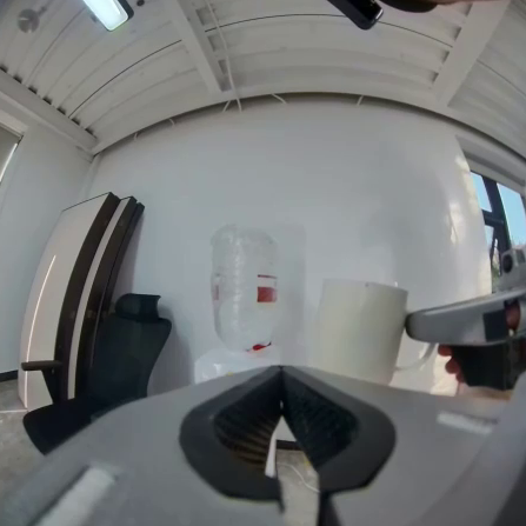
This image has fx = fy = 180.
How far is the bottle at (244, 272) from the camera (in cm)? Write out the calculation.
Real size ≈ 43.5 cm
Opposite edges: (244, 228), (244, 350)
Size in the image = 350 - 228 = 122 px
Depth = focal length * real size / size in the image = 180 * 43.5 / 122 = 64.2 cm
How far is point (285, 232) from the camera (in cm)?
102.9
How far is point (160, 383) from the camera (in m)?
1.07
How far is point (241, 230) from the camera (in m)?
0.61
